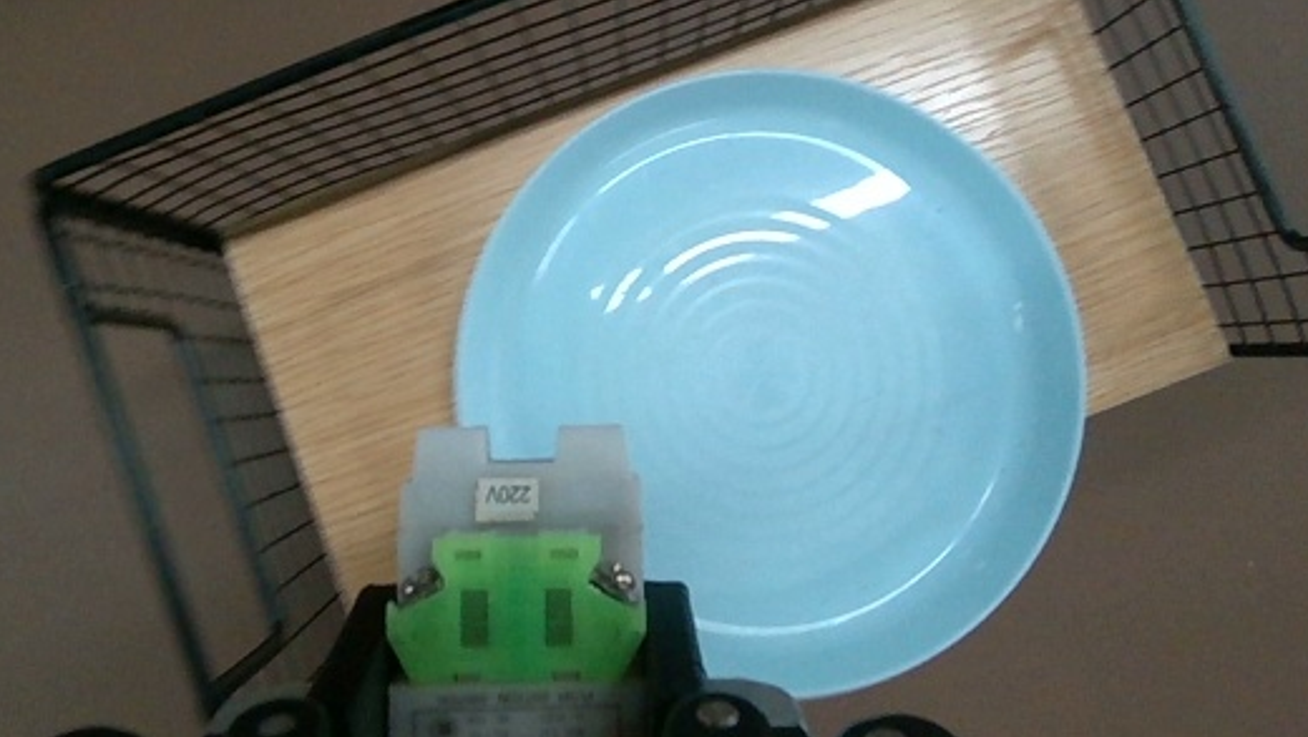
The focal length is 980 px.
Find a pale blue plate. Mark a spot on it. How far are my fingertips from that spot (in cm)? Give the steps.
Where the fingertips would meet: pixel (525, 638), depth ≈ 16.4 cm
Pale blue plate: pixel (765, 270), depth ≈ 30.6 cm
Ahead = object depth − fingertip depth = 30.6 − 16.4 = 14.2 cm
Right of the fingertips ≈ 6.6 cm
Down from the fingertips ≈ -6.2 cm
Straight-line distance = √(ahead² + right² + down²) = √(14.2² + 6.6² + (-6.2)²) = 16.8 cm
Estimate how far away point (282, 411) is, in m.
0.31
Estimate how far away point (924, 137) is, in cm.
29.8
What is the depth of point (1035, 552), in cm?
28.1
